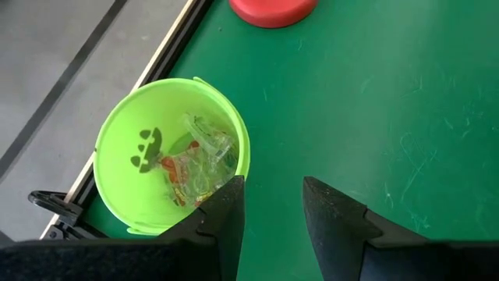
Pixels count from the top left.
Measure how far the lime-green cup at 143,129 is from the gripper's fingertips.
9.2 inches
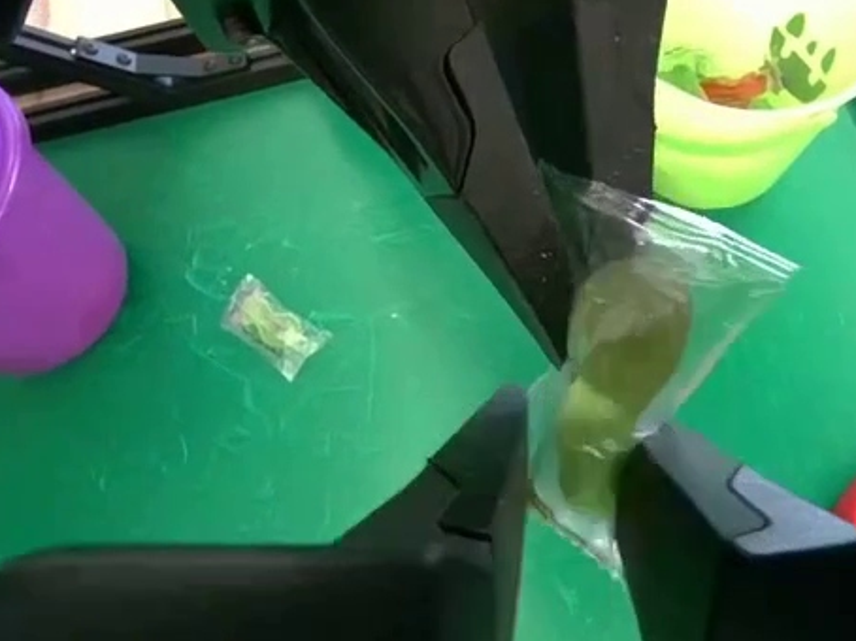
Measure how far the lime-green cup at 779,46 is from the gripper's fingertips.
15.0 inches
